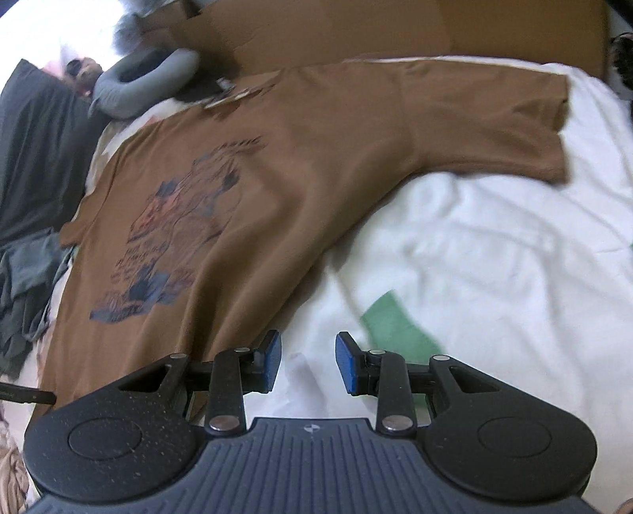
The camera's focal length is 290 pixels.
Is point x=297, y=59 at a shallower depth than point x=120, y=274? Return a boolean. False
